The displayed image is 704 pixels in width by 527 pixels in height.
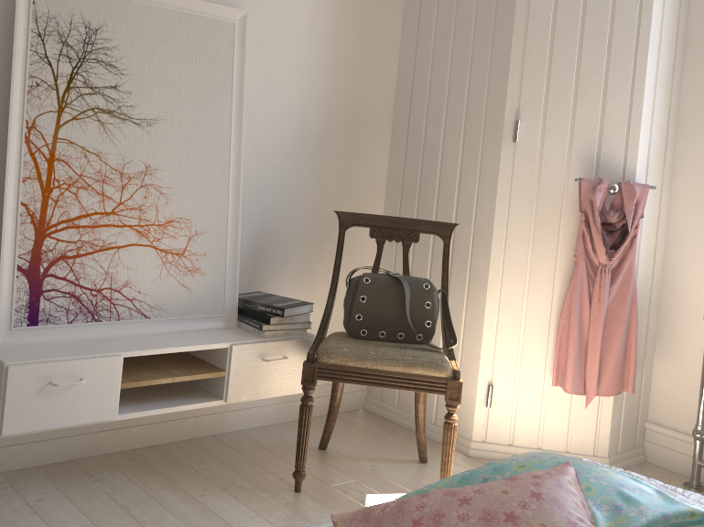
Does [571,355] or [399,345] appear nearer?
[399,345]

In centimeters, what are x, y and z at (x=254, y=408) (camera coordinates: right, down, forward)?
(-39, 56, 327)

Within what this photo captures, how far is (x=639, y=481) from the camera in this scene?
1.39 meters

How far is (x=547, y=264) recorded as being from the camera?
3161 mm

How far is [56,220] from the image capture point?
98.0 inches

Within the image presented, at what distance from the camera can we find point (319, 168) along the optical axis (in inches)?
130

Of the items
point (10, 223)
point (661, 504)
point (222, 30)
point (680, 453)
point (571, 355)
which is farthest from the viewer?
point (680, 453)

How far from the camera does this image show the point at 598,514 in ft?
4.17

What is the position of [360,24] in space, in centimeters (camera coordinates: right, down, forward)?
(4, -101, 332)

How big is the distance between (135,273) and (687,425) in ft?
7.21

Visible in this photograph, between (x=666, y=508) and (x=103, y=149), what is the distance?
1948 millimetres

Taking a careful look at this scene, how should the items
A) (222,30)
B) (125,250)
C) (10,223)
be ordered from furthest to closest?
1. (222,30)
2. (125,250)
3. (10,223)

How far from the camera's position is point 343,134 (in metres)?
3.36

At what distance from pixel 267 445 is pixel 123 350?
0.84m

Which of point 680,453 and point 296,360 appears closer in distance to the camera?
point 296,360

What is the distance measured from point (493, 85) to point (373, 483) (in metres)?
1.54

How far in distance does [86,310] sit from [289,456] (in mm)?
943

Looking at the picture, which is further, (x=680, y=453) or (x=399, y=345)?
(x=680, y=453)

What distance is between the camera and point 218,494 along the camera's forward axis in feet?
8.73

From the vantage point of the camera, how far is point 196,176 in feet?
9.24

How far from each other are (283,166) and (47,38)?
107 centimetres

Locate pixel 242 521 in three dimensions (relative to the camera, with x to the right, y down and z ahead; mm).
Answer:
(-326, 754, 2502)

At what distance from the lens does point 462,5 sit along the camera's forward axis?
10.6 ft
